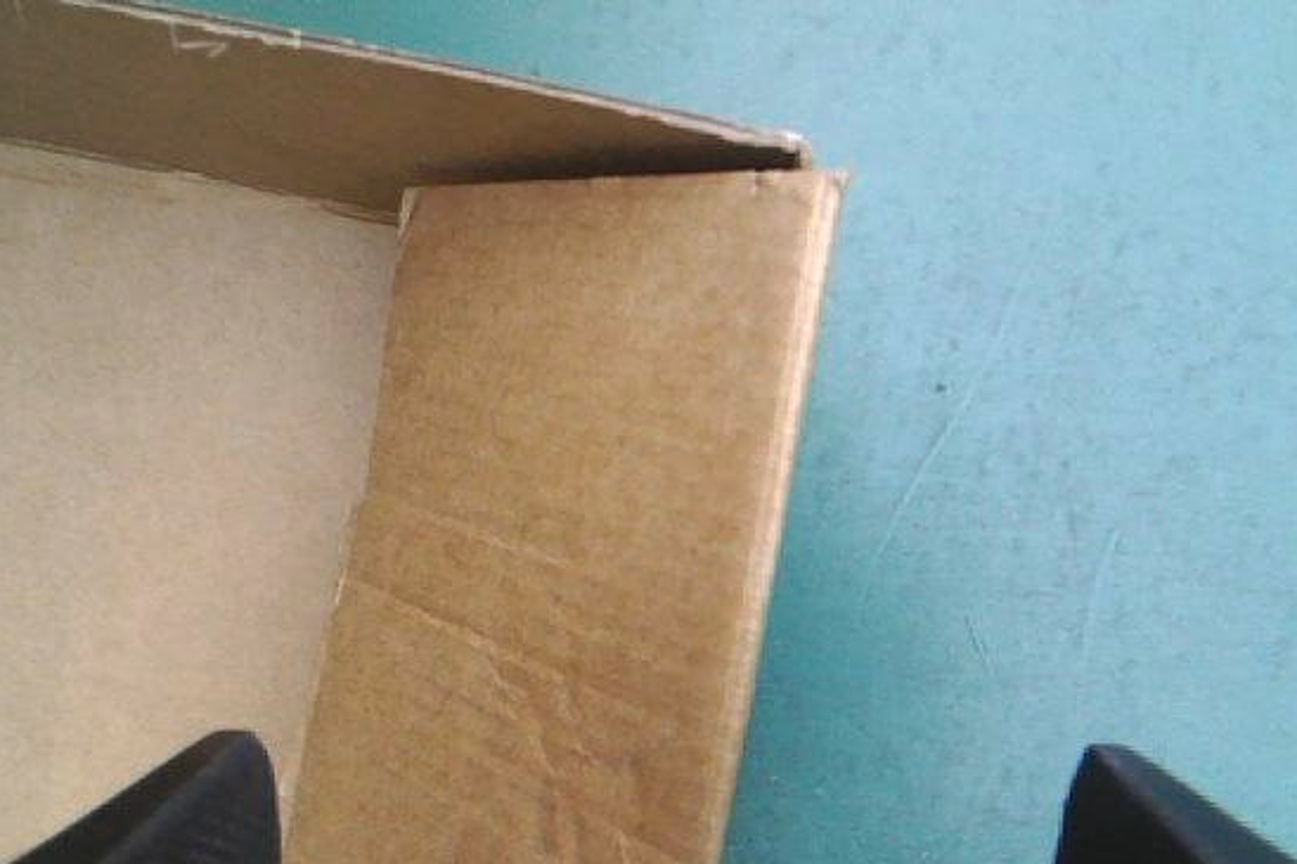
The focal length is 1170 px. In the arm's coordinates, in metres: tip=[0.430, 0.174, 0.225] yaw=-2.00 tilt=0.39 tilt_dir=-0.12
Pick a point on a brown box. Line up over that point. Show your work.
Brown box: at (117, 474)
Spot straight below the gripper: (737, 663)
Gap right in the picture ~ -0.144 m
Gap up in the picture ~ 0.040 m
Picture right, in the arm's axes = (cos(yaw), sin(yaw)) = (cos(-2.00), sin(-2.00)) = (-0.416, -0.909)
Picture up, in the arm's axes = (-sin(yaw), cos(yaw)) = (0.909, -0.416)
Move = gap right * picture right + gap up * picture up = -0.144 * (-0.416, -0.909) + 0.040 * (0.909, -0.416) = (0.096, 0.114) m
New position = tip + move = (0.430, 0.174) + (0.096, 0.114) = (0.526, 0.288) m
Length of the move = sqrt(0.096**2 + 0.114**2) = 0.149 m
Lined up before the move (within 0.02 m)? 0.149 >= 0.02, so no
